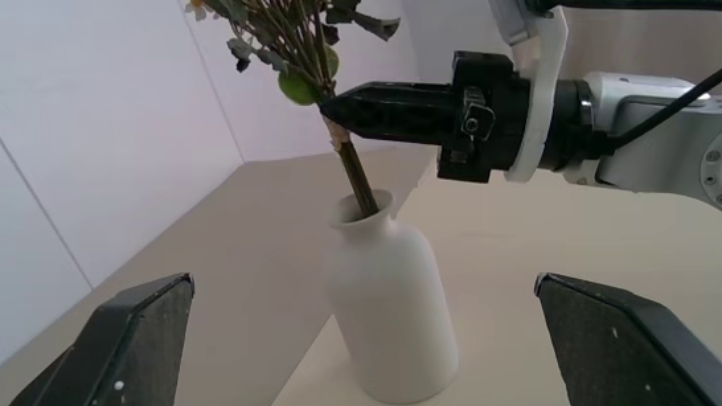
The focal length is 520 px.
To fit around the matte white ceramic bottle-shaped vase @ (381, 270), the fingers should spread 7.4cm.
